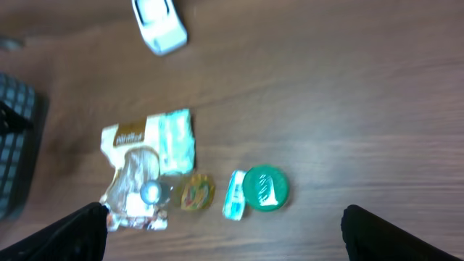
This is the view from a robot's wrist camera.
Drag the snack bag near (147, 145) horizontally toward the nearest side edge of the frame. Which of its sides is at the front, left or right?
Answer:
left
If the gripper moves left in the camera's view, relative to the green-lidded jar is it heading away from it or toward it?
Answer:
away from it
